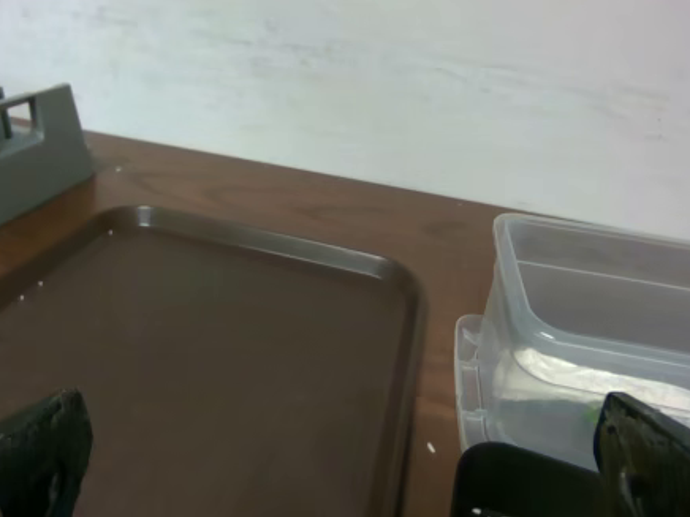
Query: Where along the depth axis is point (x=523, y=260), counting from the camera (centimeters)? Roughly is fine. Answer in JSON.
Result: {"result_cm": 35}
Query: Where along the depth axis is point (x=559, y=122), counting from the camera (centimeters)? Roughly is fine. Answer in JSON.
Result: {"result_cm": 55}
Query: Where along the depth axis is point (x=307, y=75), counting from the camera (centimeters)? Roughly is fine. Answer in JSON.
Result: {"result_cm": 57}
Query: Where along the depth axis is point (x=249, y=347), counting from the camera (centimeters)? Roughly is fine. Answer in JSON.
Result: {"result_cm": 35}
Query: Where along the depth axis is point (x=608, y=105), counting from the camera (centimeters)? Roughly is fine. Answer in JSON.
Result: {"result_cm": 53}
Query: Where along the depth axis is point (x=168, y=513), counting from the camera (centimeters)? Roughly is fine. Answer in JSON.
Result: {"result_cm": 25}
